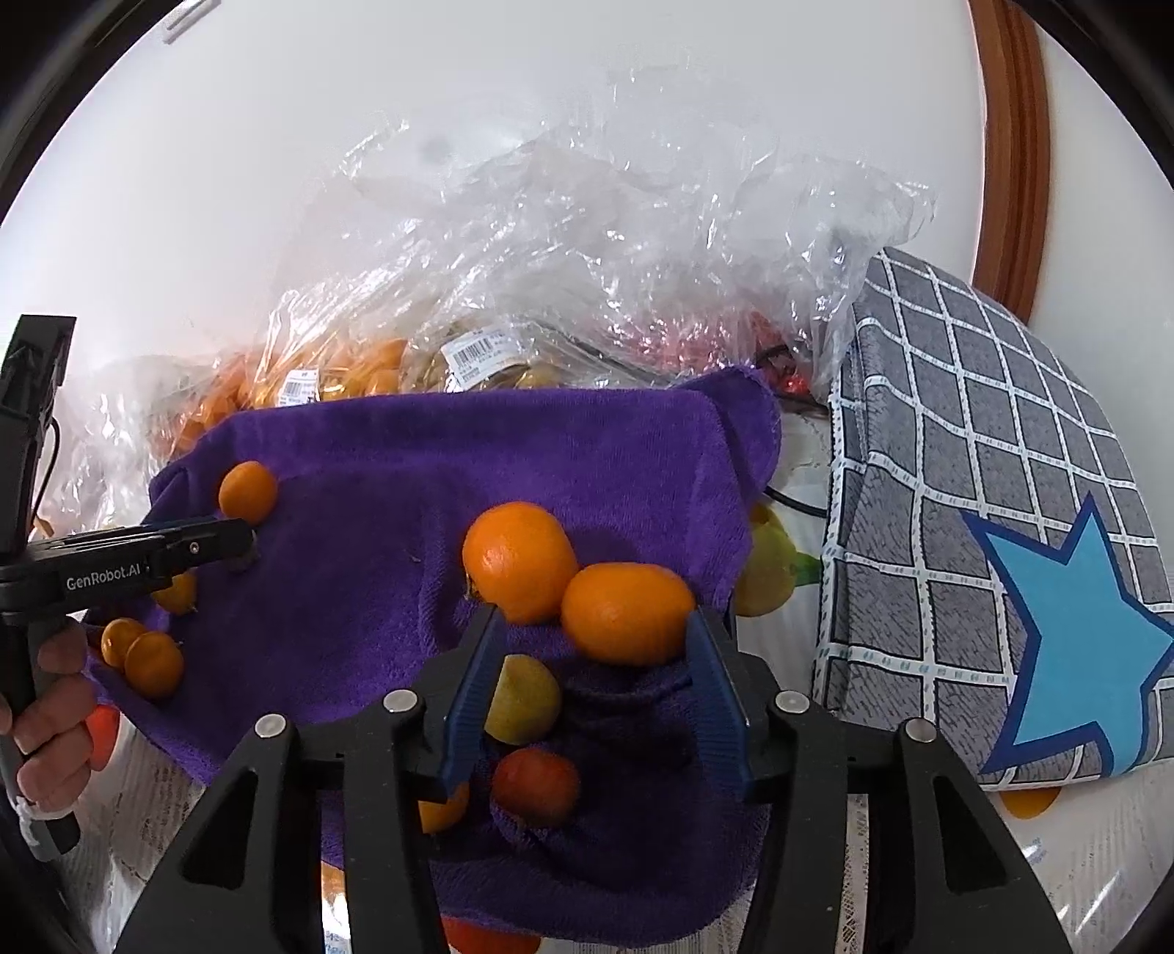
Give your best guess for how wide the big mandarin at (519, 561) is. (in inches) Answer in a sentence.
The width of the big mandarin at (519, 561) is 1.4 inches.
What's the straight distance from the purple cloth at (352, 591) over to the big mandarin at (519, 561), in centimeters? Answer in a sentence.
The distance of the purple cloth at (352, 591) from the big mandarin at (519, 561) is about 9.3 centimeters.
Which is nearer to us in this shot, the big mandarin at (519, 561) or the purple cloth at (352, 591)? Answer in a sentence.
Between the big mandarin at (519, 561) and the purple cloth at (352, 591), the lens is nearest to the big mandarin.
